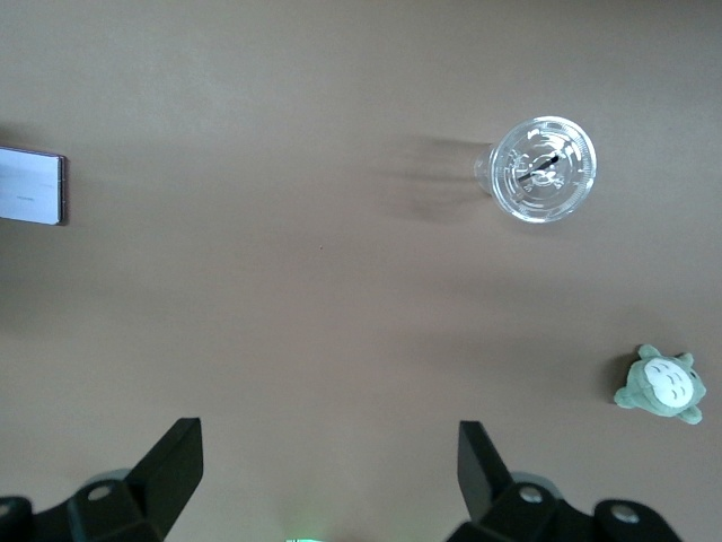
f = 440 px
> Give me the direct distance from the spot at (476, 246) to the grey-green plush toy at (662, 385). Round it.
about 29 centimeters
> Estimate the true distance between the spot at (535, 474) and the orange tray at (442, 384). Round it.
not found
